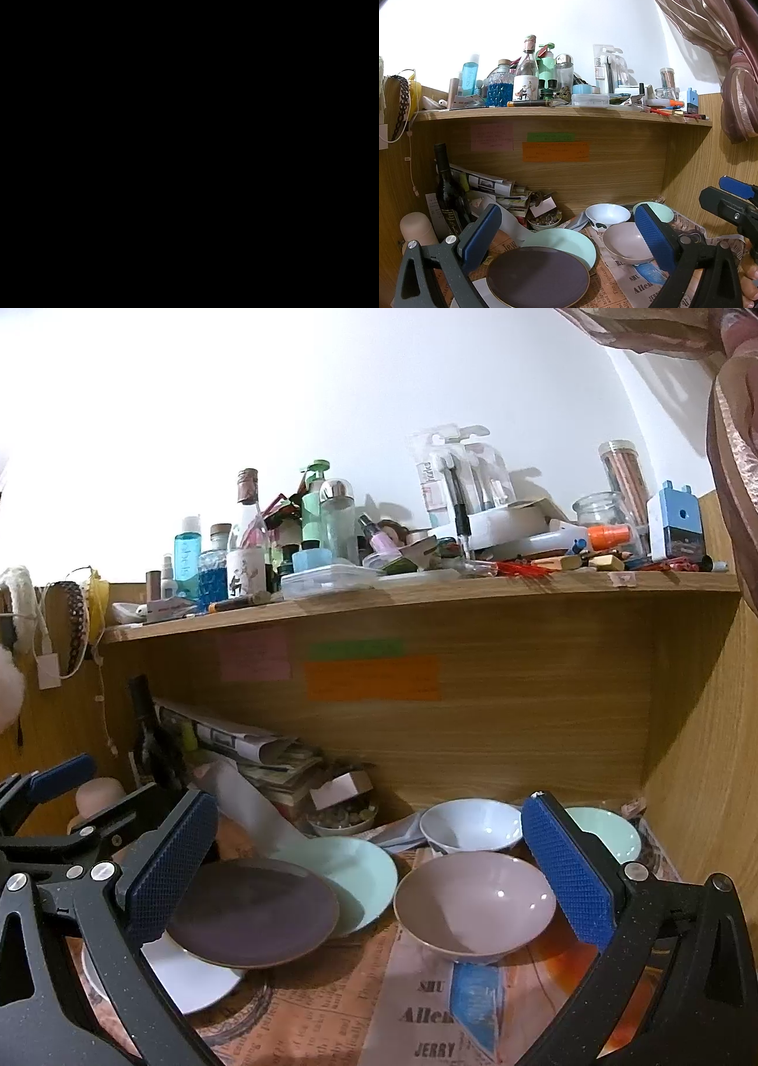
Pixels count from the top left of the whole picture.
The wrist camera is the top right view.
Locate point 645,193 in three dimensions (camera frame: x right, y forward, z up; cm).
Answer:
(29.7, 56.7, -15.1)

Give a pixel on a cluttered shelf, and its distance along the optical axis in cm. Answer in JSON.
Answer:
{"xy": [563, 113], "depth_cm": 26.9}

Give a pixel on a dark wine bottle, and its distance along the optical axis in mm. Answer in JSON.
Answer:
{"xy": [449, 188], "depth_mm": 258}

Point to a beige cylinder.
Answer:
[417, 229]

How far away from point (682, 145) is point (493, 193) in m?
0.598

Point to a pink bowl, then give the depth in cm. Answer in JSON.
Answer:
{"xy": [625, 243], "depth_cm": 37.6}

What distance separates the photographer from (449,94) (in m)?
0.257

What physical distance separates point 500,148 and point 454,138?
0.171 m

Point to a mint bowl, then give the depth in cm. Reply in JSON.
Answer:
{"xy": [661, 211], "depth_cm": 48.2}

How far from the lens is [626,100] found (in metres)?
0.296

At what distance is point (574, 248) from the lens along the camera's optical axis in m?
0.370

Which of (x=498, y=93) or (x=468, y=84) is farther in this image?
(x=468, y=84)

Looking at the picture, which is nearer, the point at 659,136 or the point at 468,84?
the point at 468,84

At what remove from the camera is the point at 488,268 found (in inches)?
9.34

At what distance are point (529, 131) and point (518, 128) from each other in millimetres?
37

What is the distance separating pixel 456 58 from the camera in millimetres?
400

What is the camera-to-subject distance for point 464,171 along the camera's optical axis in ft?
1.109

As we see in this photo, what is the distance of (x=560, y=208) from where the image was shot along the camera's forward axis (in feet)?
1.739

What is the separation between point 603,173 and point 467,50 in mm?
651

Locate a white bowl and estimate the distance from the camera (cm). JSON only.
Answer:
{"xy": [607, 215], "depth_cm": 51.5}

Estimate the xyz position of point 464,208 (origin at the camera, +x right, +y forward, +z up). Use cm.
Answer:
(-21.9, 27.6, -11.4)

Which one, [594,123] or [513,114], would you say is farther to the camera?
[594,123]

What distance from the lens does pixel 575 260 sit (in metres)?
0.295
